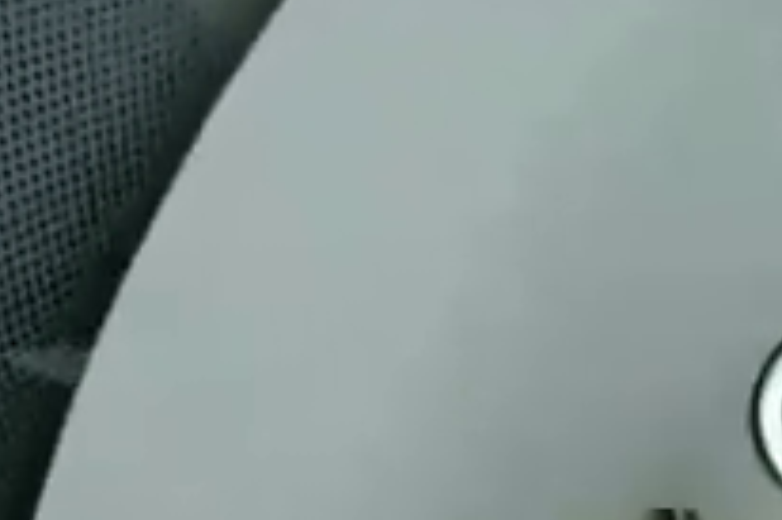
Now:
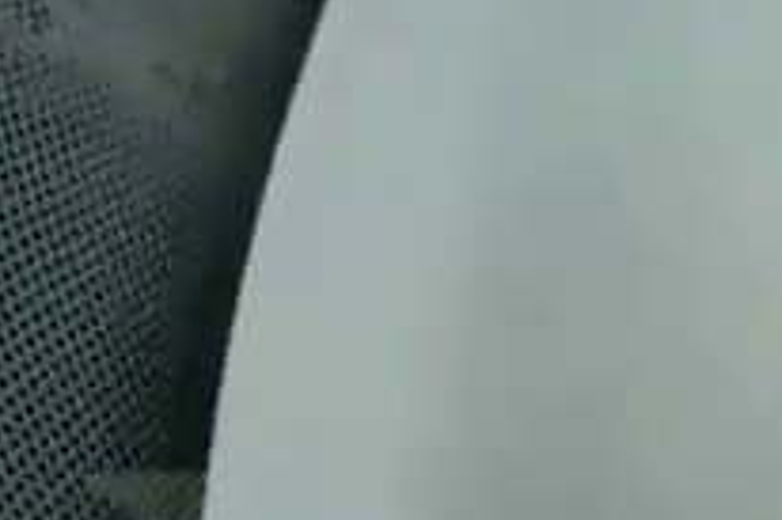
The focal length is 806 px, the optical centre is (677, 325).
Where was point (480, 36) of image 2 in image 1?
[369, 178]
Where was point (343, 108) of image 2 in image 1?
[211, 215]
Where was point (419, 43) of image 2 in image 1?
[308, 158]
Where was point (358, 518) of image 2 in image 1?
out of view
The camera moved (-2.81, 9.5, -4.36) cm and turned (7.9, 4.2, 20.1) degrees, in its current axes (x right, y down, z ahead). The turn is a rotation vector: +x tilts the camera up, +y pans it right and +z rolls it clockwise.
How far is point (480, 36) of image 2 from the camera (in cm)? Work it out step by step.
In image 1: (369, 178)
Lens distortion: too large to triangulate
Estimated depth ~ 20.2 cm
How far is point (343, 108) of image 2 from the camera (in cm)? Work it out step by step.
In image 1: (211, 215)
Lens distortion: too large to triangulate
Estimated depth ~ 19.7 cm
